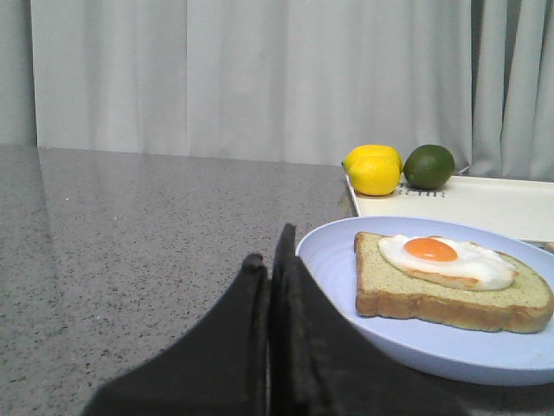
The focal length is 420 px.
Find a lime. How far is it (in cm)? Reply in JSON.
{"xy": [429, 165], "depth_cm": 61.8}
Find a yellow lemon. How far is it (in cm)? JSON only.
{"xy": [374, 175], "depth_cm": 57.7}
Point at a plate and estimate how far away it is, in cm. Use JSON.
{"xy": [505, 351], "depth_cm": 27.8}
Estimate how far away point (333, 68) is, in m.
0.745
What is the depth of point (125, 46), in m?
0.750
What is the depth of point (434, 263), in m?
0.325
